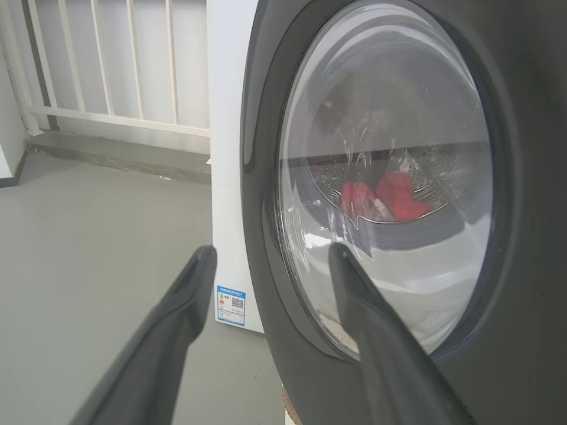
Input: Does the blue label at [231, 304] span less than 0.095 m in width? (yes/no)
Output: Yes
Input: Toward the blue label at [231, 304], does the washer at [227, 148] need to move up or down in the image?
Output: Down
